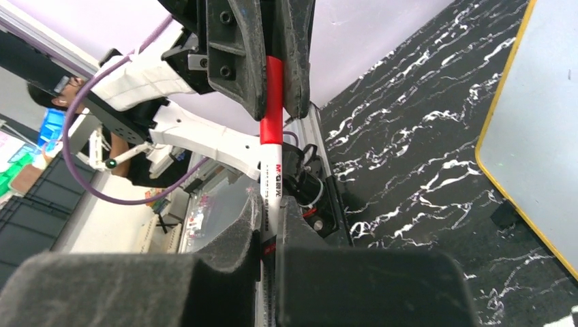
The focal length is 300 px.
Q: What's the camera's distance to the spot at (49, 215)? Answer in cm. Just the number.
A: 200.8
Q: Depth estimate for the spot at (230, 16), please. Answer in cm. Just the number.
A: 16.5
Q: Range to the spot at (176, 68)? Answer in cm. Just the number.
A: 31.5
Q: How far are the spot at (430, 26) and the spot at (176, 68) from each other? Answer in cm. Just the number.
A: 54.8
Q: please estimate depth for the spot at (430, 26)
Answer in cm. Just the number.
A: 61.5
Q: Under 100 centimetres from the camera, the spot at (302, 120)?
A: yes
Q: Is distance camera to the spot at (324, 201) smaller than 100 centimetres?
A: yes
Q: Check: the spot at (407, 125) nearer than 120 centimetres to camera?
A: yes
